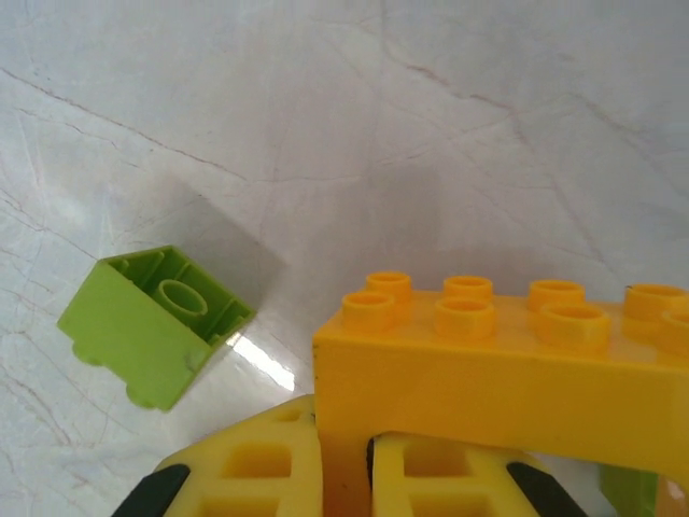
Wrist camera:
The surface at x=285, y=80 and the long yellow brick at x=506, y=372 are 3 inches apart.
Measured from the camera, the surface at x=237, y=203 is 5 inches away.
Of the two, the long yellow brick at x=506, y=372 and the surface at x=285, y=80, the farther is the surface at x=285, y=80.
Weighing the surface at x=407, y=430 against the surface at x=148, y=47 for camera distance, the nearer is the surface at x=407, y=430.
